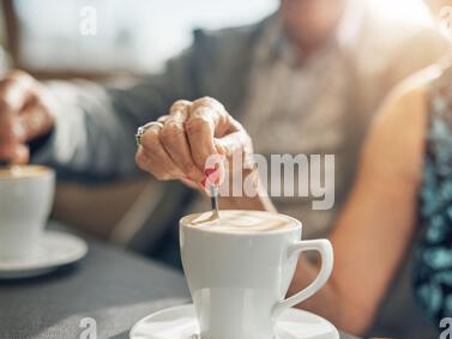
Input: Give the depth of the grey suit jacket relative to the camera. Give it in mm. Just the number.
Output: 1280
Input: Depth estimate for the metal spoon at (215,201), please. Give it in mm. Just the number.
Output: 674
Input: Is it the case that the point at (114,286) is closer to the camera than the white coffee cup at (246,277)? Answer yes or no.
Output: no
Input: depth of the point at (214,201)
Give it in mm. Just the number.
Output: 675
